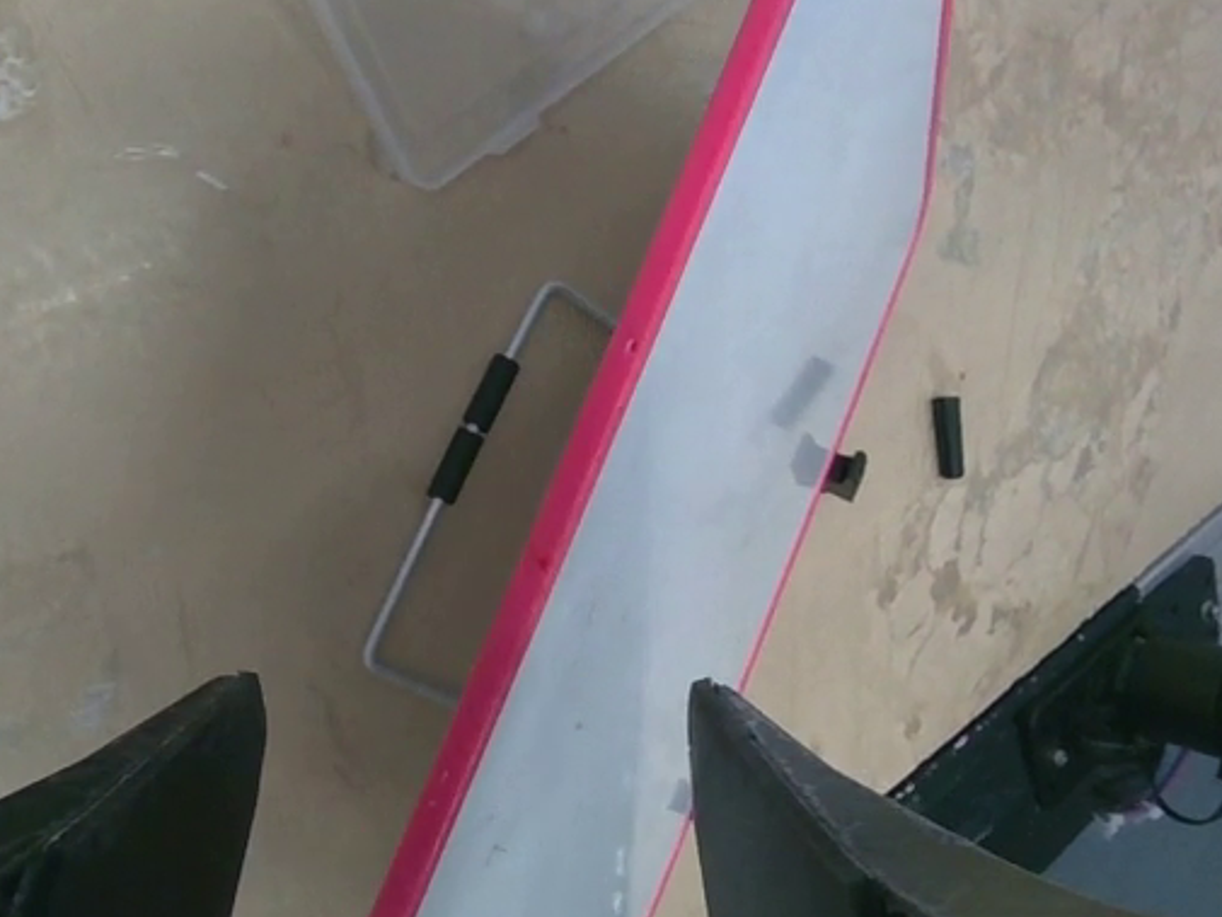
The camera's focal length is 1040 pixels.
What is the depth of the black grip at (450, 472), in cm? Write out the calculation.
Real size ≈ 2.7 cm
Opposite edges: (437, 500), (472, 430)
Size in pixels = sqrt((472 - 437)^2 + (500 - 430)^2) = 78 px
Depth = focal length * real size / size in pixels = 1040 * 2.7 / 78 = 36.0 cm
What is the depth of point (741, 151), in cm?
18.0
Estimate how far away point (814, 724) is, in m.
0.491
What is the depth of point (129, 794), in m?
0.098
